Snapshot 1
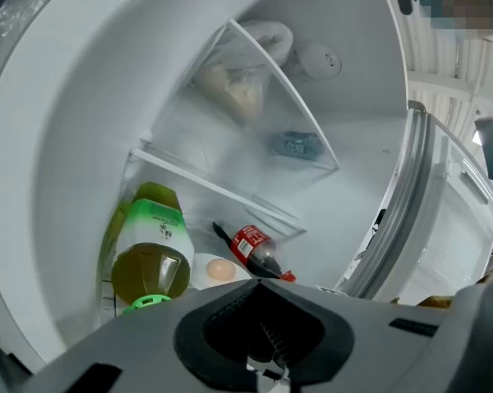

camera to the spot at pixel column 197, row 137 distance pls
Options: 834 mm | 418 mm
418 mm
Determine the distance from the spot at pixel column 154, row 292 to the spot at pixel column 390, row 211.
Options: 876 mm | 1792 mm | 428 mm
428 mm
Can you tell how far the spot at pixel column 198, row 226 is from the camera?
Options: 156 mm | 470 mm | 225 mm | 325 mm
470 mm
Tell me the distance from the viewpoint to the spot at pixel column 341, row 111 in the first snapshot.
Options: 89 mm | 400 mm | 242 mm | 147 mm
400 mm
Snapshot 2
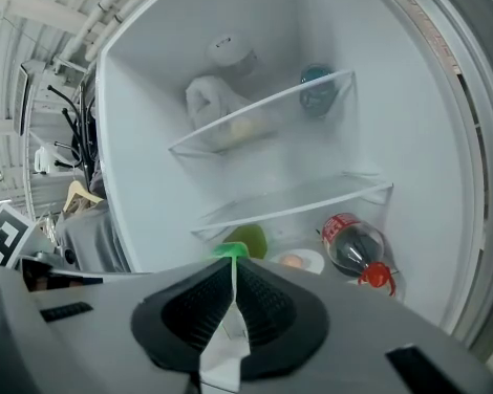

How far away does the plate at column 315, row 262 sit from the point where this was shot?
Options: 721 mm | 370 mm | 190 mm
370 mm
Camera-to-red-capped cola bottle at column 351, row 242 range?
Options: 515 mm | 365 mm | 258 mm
258 mm
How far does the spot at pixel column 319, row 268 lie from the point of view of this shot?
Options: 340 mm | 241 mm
340 mm
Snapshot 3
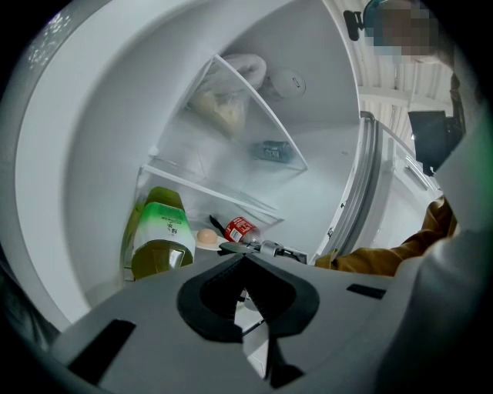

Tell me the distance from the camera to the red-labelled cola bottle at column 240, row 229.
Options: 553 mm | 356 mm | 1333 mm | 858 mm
356 mm
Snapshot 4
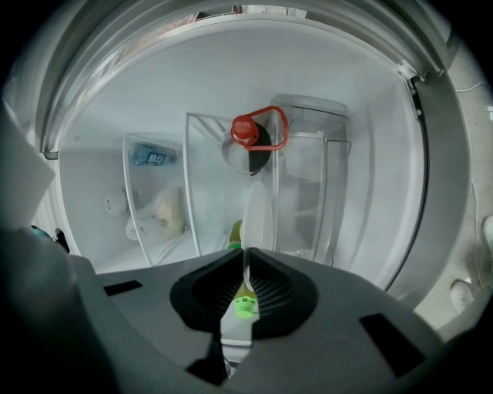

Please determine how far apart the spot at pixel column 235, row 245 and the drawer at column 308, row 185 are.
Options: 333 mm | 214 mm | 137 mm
214 mm
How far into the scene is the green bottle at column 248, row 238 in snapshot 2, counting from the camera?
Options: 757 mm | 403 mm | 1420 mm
403 mm
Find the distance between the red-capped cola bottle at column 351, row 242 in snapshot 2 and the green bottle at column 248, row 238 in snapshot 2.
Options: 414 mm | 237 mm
237 mm
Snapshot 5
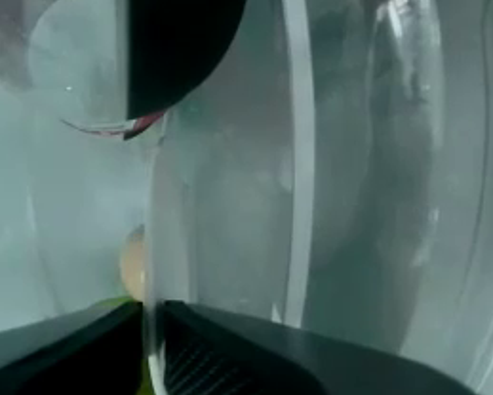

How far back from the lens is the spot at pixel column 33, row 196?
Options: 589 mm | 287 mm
287 mm
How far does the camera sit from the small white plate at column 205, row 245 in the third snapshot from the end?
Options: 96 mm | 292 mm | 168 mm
292 mm
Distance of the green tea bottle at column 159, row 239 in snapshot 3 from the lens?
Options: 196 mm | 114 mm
114 mm
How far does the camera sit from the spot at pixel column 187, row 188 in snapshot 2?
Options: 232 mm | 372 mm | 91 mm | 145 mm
372 mm
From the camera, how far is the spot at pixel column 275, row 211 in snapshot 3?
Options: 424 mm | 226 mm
424 mm
